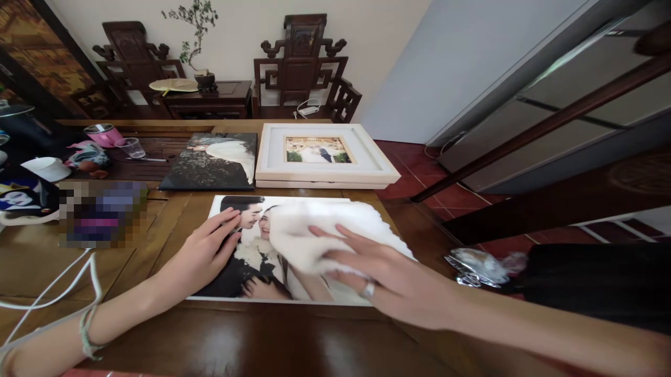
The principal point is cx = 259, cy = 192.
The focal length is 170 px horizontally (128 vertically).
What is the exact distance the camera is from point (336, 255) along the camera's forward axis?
0.164 metres

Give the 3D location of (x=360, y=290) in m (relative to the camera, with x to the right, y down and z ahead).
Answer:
(0.089, 0.115, 0.148)

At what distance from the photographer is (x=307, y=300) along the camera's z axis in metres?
0.197

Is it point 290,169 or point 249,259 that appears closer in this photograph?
point 249,259

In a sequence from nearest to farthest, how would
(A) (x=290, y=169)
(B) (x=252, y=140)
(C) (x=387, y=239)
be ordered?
(C) (x=387, y=239) → (A) (x=290, y=169) → (B) (x=252, y=140)

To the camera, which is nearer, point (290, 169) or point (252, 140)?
point (290, 169)

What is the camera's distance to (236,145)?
46.0cm

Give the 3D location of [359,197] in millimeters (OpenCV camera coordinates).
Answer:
(200, 13, 336)

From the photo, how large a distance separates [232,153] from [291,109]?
3.358 ft

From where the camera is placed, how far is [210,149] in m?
0.447

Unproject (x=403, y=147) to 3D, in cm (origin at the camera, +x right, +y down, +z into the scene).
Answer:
(166.3, -69.3, 192.7)

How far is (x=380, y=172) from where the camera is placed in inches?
12.11

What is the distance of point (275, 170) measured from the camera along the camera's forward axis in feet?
1.055

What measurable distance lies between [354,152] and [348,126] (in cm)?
14.3

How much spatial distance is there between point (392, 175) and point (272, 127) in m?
0.309

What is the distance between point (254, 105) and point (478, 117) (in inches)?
81.36

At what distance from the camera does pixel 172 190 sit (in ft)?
1.206

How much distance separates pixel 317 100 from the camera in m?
1.153

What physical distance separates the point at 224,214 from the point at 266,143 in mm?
245

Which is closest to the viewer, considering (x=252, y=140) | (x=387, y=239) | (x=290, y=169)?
(x=387, y=239)

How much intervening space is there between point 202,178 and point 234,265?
0.758 feet

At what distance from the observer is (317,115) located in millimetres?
1163
